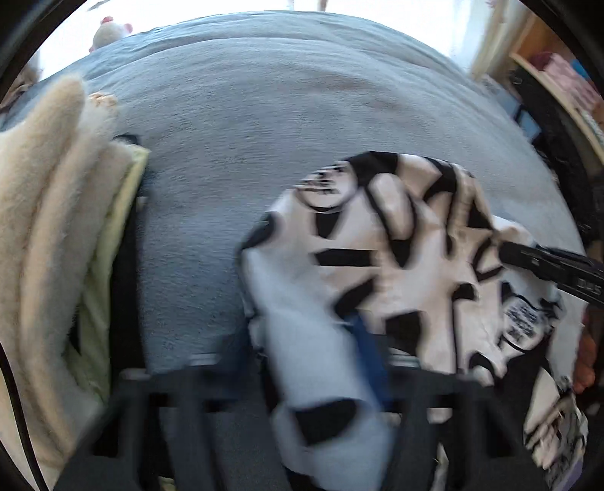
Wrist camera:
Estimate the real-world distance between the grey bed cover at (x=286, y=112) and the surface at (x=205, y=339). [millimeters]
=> About 161 millimeters.
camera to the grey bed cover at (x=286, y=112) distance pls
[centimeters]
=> Close to 15.8 centimeters.
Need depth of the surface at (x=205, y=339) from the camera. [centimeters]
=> It's 9.6 centimeters away.
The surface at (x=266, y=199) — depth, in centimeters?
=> Estimated at 12.8 centimeters.
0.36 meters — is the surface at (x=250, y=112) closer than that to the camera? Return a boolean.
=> True
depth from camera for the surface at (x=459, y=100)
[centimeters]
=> About 28.4 centimeters from the camera.
